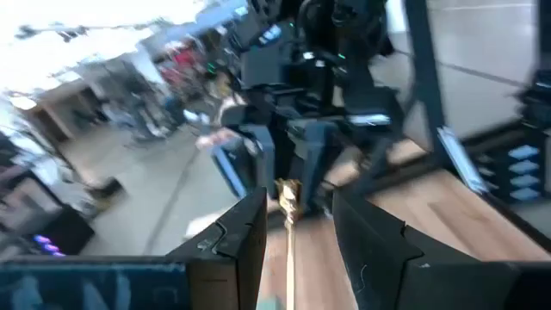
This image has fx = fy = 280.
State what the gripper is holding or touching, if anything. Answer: The gripper seems to have a thin, pale cord with a gold-coloured end between its fingertips.
Which is nearer to the camera, would you say: the surface at <224, 159> or the surface at <446, 71>? Answer: The surface at <224, 159>.
Tell me whether the surface at <471, 244> is closer to the camera than the surface at <439, 133>. Answer yes or no. Answer: Yes.
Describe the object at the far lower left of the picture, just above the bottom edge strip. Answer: A dark box with purple lights
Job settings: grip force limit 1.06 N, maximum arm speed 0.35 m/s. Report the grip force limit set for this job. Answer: The grip force limit is 1.06 N.
Please estimate how far the spot at <287, 198> lies from the surface at <413, 108>. Use inches. Answer: Around 19.9 inches.
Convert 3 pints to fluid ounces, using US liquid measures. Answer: 48 US fluid ounces
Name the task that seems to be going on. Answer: Handling a thin cord or cable
In terms of depth, which comes first from the camera: the spot at <287, 198> or the surface at <374, 281>? Answer: The surface at <374, 281>.
